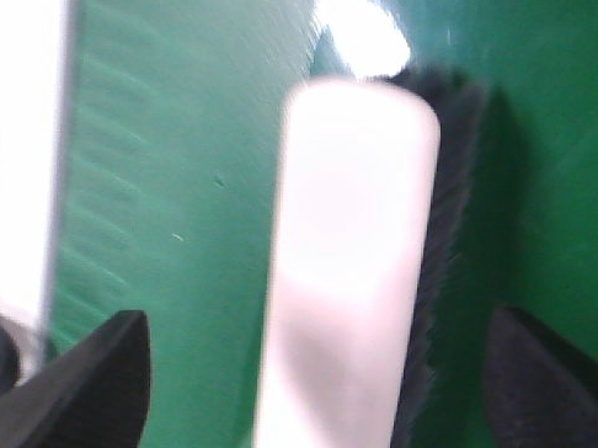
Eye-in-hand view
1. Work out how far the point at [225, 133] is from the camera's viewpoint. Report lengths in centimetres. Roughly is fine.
About 23 centimeters
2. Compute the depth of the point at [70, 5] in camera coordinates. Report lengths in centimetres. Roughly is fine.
About 24 centimeters
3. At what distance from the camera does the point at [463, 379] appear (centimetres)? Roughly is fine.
About 21 centimeters
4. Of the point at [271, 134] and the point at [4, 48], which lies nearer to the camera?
The point at [271, 134]
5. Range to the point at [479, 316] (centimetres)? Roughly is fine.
About 21 centimeters
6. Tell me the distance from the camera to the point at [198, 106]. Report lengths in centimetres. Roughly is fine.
About 23 centimeters
